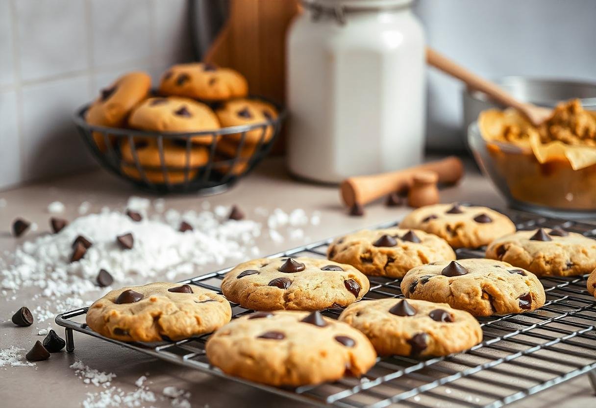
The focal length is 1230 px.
The wooden pestle lies at roughly 1024 mm from the camera.
The chocolate chip cookie @ (290, 349) has a depth from the camera of 677 mm.
Measured point to point, the wooden spoon @ (487, 88) and the chocolate chip cookie @ (290, 349) are 438 mm apart.
The surface at (296, 230) is farther from the camera than the surface at (326, 350) by 282 mm.
The camera is separated from the wooden spoon by 1042 mm.
A straight line from the wooden pestle @ (397, 181) to the surface at (371, 48) would be 112 mm long.
In the real scene, the surface at (326, 350) and the surface at (227, 116) are separated by 379 mm, point to point.
